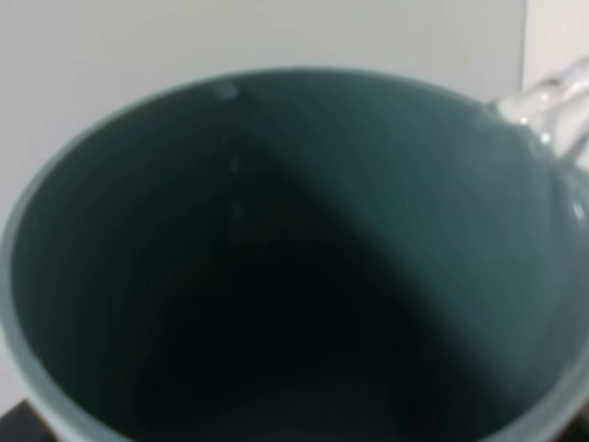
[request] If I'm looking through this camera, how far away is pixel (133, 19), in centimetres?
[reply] 29.0 cm.
